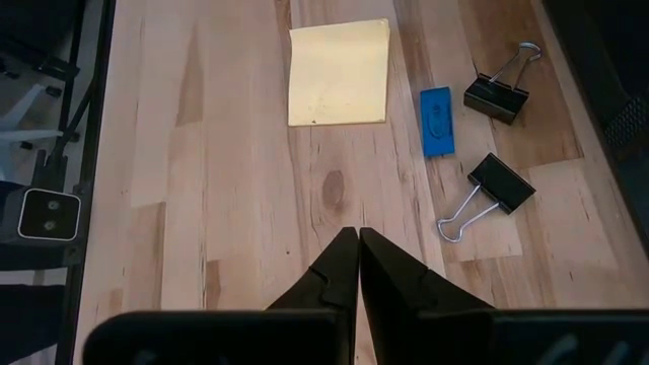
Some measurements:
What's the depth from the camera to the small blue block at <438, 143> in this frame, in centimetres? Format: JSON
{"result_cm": 21.1}
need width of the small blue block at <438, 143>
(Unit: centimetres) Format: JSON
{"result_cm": 1.8}
